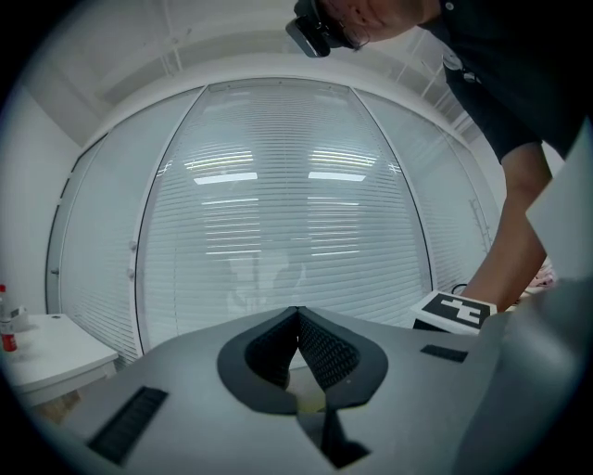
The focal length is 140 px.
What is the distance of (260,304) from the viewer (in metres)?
0.356

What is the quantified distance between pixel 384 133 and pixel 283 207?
0.757 m

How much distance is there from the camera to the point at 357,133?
0.574m

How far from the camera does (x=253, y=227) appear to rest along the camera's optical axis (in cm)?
40.6

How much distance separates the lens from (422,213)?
1.602 ft

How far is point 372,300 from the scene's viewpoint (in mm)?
387

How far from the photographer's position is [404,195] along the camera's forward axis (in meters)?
0.505

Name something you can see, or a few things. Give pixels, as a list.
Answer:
- window blinds [277, 214]

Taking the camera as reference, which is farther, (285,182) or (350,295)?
(285,182)

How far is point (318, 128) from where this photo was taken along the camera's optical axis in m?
0.548

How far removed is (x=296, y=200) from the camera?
441mm

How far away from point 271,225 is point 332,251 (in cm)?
20.0

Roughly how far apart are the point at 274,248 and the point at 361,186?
392 mm

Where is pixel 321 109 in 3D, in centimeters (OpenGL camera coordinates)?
(13.7, 70.8, -60.1)

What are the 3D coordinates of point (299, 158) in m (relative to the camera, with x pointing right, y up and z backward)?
(0.010, 0.306, -0.487)

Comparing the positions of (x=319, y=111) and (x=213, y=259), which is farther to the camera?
(x=319, y=111)

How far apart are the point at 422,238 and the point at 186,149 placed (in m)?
1.073

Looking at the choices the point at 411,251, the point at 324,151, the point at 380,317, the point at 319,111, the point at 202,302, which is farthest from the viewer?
the point at 319,111
